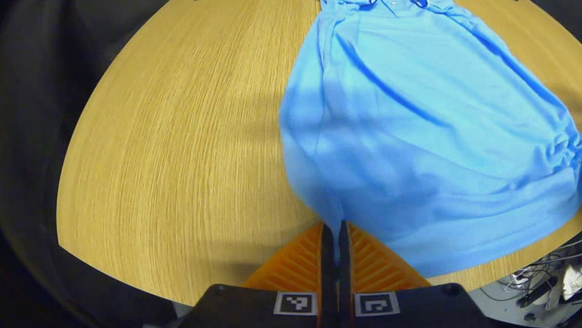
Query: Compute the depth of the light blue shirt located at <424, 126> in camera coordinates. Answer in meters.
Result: 0.178
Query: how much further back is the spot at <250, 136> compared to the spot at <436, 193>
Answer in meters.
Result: 0.069
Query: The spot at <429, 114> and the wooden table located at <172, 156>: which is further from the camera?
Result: wooden table located at <172, 156>
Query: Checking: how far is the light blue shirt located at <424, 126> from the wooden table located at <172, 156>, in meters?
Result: 0.245
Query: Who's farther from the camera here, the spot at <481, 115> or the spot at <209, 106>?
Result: spot at <209, 106>
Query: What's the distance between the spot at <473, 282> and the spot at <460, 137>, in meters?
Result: 0.141
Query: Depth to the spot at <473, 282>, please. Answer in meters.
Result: 0.120
